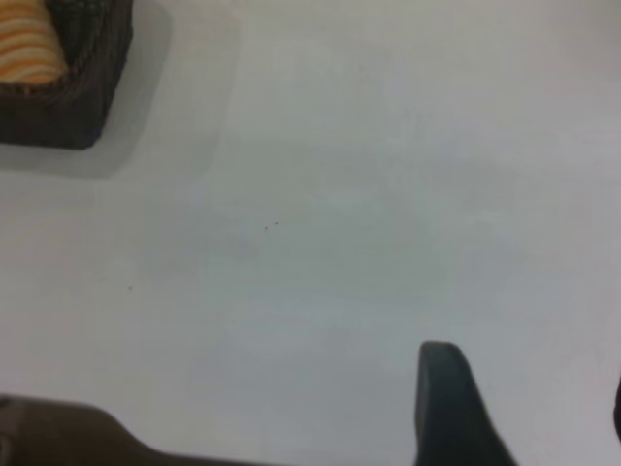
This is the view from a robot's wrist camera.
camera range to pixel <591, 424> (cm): 40.6
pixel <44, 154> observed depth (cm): 49.1
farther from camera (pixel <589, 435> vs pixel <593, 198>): pixel <593, 198>
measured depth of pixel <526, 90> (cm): 53.7
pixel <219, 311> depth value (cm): 43.6
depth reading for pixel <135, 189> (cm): 47.9
